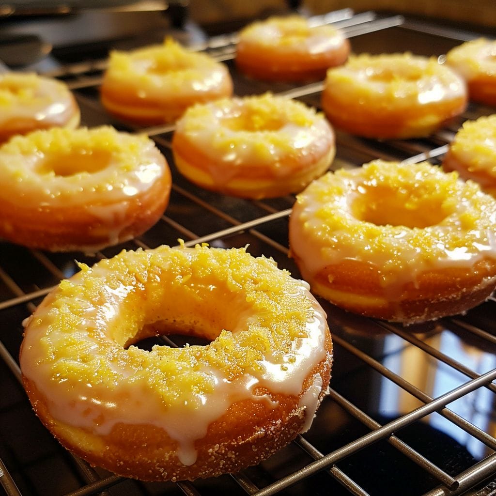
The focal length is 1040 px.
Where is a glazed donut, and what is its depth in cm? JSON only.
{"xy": [177, 382], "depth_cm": 29.1}
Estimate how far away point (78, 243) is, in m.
0.40
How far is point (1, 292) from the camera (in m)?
0.39
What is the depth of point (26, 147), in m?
0.42
